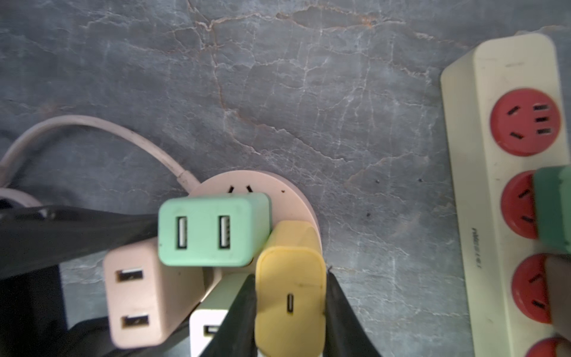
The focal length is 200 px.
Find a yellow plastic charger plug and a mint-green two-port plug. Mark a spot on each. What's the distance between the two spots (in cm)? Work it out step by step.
Yellow plastic charger plug: at (290, 267), depth ≈ 7.8 cm
Mint-green two-port plug: at (213, 229), depth ≈ 8.6 cm
Offset across the image ≈ 3.5 cm
Depth offset = 8.6 - 7.8 = 0.8 cm
Total distance = √(offset across the image² + depth offset²) = √(3.5² + 0.8²) = 3.6 cm
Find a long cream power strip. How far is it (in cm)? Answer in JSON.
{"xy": [510, 63], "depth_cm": 11.9}
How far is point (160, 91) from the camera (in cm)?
16.4
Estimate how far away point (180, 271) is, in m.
0.104
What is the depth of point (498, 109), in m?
0.117
